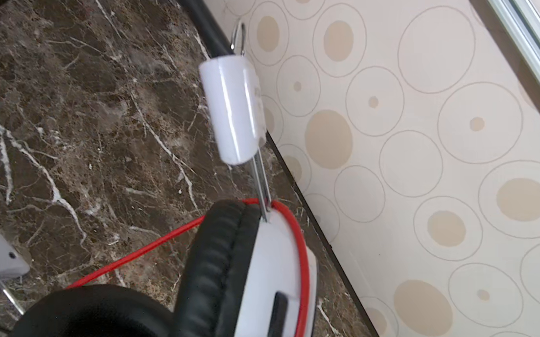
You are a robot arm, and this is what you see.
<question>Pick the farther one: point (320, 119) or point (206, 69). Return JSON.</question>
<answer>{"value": "point (320, 119)"}</answer>
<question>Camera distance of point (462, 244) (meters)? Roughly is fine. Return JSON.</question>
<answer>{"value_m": 0.49}</answer>
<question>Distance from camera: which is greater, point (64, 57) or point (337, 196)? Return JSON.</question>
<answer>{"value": "point (337, 196)"}</answer>
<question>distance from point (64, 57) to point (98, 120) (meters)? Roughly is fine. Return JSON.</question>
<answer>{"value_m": 0.10}</answer>
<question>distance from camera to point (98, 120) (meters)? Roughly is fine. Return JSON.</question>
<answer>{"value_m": 0.49}</answer>
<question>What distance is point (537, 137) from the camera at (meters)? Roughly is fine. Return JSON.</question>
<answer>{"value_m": 0.40}</answer>
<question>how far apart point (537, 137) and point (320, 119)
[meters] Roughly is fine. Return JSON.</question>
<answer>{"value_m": 0.33}</answer>
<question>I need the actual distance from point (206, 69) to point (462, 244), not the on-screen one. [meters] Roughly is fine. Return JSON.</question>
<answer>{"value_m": 0.51}</answer>
